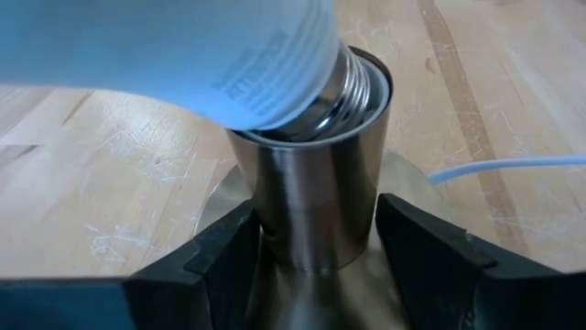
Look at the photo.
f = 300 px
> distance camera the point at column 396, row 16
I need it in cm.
Around 23.4 cm.
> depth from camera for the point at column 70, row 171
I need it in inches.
Around 6.5 in.
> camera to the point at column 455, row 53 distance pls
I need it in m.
Around 0.188 m.
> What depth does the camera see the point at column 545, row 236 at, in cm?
Around 10.6 cm.
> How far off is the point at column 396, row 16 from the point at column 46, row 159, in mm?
Around 264 mm.
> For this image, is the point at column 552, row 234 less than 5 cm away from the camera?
No.
